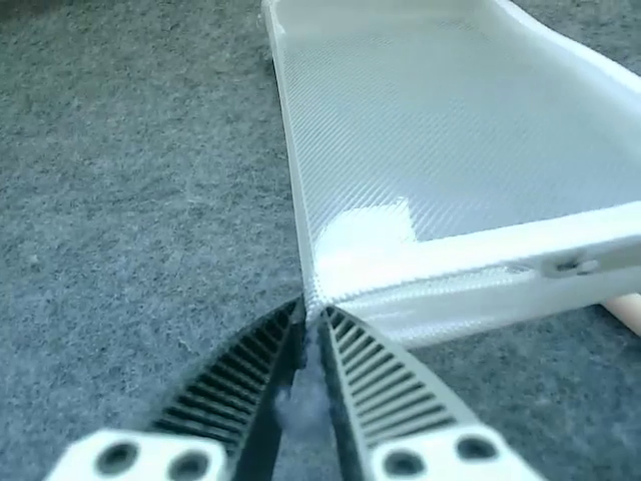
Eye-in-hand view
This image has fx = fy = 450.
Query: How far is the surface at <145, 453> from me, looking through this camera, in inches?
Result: 2.9in
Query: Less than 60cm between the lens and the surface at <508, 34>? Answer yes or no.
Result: yes
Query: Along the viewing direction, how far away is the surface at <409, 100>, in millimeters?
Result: 232mm
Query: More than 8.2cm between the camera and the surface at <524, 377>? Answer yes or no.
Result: yes
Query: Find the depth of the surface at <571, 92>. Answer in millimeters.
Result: 218mm
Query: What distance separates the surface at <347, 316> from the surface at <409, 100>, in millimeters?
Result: 148mm
